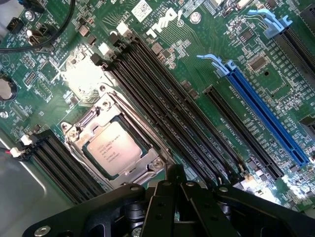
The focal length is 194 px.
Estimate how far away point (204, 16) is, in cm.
14.2
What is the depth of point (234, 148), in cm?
16.1
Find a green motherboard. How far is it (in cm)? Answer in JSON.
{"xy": [197, 74], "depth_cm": 15.2}
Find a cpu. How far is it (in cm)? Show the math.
Location: (112, 150)
Edges: (100, 133), (128, 166)
Apparent span = √((128 - 100)² + (166 - 133)²) = 43 px
Physical span ≈ 3.9 cm
Distance = focal length × physical span / apparent span = 194 × 3.9 / 43 = 17.6 cm
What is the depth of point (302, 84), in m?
0.140
